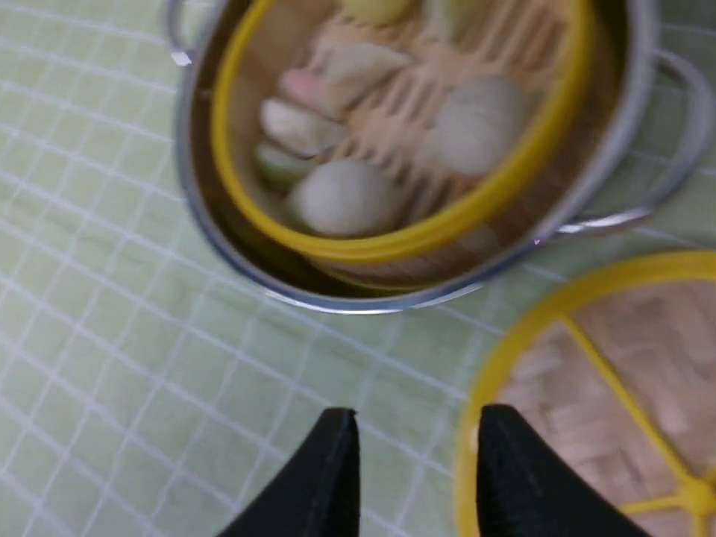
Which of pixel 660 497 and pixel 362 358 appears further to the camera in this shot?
pixel 362 358

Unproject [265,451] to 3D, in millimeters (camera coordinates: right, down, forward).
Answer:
(-56, 111, 412)

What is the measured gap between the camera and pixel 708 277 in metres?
0.309

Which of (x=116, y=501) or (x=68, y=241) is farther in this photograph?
(x=68, y=241)

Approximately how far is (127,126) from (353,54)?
245 mm

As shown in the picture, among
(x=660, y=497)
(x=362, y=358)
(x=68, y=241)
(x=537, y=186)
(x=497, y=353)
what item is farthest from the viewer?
(x=68, y=241)

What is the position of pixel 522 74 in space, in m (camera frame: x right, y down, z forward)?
(0.085, -0.101, 0.349)

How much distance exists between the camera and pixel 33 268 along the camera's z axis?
566 mm

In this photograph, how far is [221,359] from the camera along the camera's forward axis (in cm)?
44.9

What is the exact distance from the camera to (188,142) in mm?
420

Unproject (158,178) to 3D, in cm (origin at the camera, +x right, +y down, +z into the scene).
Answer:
(-15.2, -6.9, 53.0)

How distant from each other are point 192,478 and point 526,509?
1.265ft

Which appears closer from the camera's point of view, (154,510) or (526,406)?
(526,406)

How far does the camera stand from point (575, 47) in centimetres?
30.8

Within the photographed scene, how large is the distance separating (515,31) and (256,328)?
23.8 centimetres

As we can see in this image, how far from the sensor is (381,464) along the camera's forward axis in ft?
1.229

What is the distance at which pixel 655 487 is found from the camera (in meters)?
0.279

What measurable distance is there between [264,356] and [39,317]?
220 millimetres

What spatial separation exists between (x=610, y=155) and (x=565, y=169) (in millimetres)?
24

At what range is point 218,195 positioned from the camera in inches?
16.08

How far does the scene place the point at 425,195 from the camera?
360mm

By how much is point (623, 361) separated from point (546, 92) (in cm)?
13.7

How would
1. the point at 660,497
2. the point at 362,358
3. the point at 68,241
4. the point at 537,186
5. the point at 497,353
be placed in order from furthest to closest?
the point at 68,241 → the point at 362,358 → the point at 497,353 → the point at 537,186 → the point at 660,497
